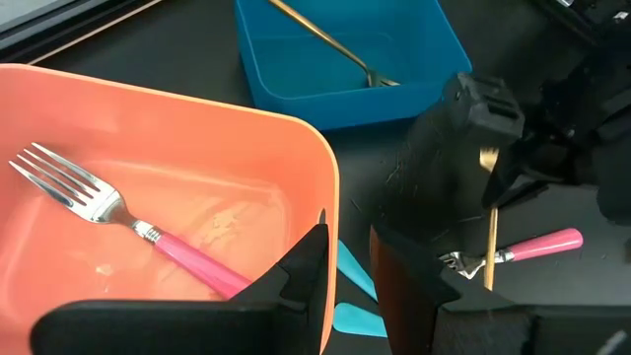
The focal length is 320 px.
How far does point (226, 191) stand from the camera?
0.243m

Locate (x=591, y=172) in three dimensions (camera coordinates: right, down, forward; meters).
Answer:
(0.176, -0.006, 0.204)

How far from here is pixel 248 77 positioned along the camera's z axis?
259mm

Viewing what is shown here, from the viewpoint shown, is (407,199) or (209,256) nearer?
(209,256)

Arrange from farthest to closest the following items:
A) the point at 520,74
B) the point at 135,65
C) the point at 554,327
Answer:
the point at 520,74
the point at 135,65
the point at 554,327

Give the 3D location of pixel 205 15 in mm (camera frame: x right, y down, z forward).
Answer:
(-108, -159, 305)

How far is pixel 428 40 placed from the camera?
0.300 m

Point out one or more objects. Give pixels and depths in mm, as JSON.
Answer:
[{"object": "pink fork", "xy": [180, 253], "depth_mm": 213}]

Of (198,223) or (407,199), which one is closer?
(198,223)

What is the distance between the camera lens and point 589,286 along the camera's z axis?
29.8 cm

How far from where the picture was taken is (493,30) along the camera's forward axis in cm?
40.6

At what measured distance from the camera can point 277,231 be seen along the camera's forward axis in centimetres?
24.2

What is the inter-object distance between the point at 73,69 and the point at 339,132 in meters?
0.224

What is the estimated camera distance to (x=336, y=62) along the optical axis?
322 millimetres

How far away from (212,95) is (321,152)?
0.140m

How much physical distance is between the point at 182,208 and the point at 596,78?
273 millimetres

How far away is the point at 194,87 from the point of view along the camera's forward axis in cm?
27.4
